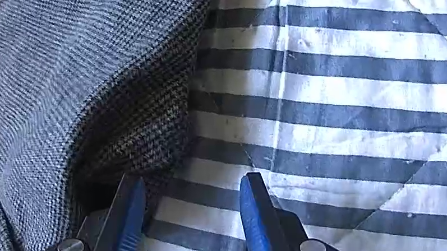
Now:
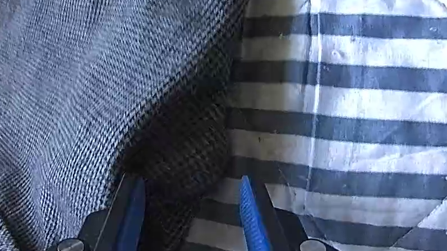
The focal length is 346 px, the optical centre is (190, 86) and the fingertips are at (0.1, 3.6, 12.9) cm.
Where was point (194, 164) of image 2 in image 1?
[156, 139]
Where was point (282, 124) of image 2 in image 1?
[249, 108]
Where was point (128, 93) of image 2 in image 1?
[98, 72]
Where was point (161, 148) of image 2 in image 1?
[125, 123]
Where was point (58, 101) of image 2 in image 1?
[35, 80]
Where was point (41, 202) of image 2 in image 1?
[18, 172]
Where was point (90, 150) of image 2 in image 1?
[59, 120]
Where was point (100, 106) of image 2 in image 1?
[73, 83]
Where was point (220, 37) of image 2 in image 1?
[185, 26]
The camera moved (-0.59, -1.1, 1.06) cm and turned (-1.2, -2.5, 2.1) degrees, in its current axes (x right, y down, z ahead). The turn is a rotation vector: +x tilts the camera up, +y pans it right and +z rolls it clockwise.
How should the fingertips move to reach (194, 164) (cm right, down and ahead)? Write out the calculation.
In image 1: (156, 139)
Lens distortion: small
Without the rotation = (156, 139) rotated by (1.2, 2.5, -2.1) degrees = (173, 132)
Disparity in y = 132 - 164 = -32 px
Pixels from centre = 132 - 86 = 46 px
Depth = (focal length * move down - pixels from centre * move ahead) / disparity = (346 * (-1.1) - 46 * 1.06) / (-32) = (-380.6 - 48.76) / (-32) = -429.36 / (-32) = 13.4 cm
Right of the camera = (x - centre x) * depth / focal length = (194 - 190) * 13.4 / 346 = 0.2 cm
Down from the camera = (y - centre y) * depth / focal length = (164 - 86) * 13.4 / 346 = 3.0 cm
From the fingertips = (right, down, depth) - fingertips = (0.2, 3.0, 13.4) - (0.1, 3.6, 12.9) = (0.1, -0.6, 0.5) cm
Between the fingers? maybe
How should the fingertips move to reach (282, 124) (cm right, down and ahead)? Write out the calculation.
In image 1: (249, 108)
Lens distortion: small
Without the rotation = (249, 108) rotated by (1.2, 2.5, -2.1) degrees = (265, 98)
Disparity in y = 98 - 124 = -26 px
Pixels from centre = 98 - 86 = 12 px
Depth = (focal length * move down - pixels from centre * move ahead) / disparity = (346 * (-1.1) - 12 * 1.06) / (-26) = (-380.6 - 12.72) / (-26) = -393.32 / (-26) = 15.1 cm
Right of the camera: about 4.2 cm
Down from the camera: about 1.7 cm
From the fingertips = (right, down, depth) - fingertips = (4.2, 1.7, 15.1) - (0.1, 3.6, 12.9) = (4.1, -1.9, 2.2) cm
Between the fingers? no
